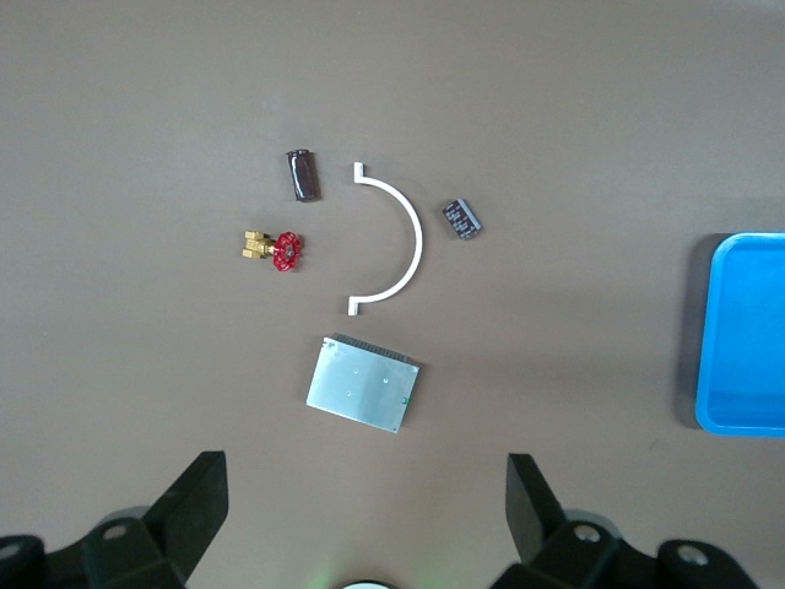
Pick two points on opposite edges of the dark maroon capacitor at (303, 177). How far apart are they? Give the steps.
True size: about 6.4 cm
Edge pixels: (298, 150), (308, 201)
Apparent size = sqrt((308 - 298)^2 + (201 - 150)^2) = 52 px
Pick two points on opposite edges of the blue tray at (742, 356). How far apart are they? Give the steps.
True size: about 26.0 cm
Edge pixels: (740, 233), (740, 435)
Apparent size = 435 - 233 = 202 px
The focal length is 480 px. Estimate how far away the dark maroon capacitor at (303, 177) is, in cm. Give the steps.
Depth = focal length * true size / apparent size = 480 * 6.4 / 52 = 59.1 cm
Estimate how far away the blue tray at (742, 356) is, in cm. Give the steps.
Depth = focal length * true size / apparent size = 480 * 26.0 / 202 = 61.8 cm
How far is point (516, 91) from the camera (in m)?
0.595
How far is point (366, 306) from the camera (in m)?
0.649
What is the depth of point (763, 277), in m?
0.609
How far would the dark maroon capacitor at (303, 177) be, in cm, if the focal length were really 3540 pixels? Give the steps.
Depth = focal length * true size / apparent size = 3540 * 6.4 / 52 = 435.7 cm
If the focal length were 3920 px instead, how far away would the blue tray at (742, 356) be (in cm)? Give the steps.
Depth = focal length * true size / apparent size = 3920 * 26.0 / 202 = 504.6 cm
